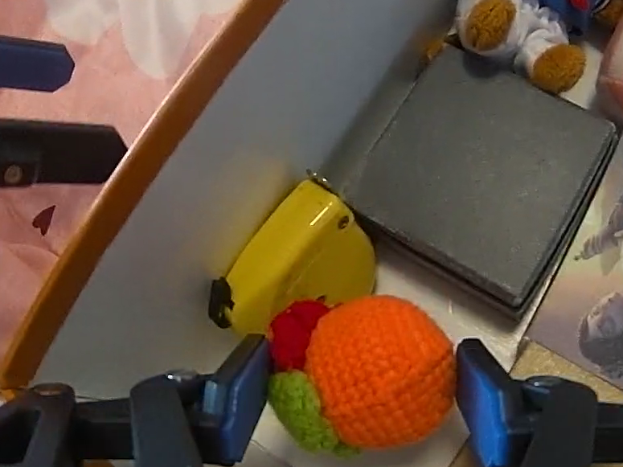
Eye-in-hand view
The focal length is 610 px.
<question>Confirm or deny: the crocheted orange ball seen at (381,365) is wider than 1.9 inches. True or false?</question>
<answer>false</answer>
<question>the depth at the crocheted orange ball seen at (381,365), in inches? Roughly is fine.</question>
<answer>5 inches</answer>
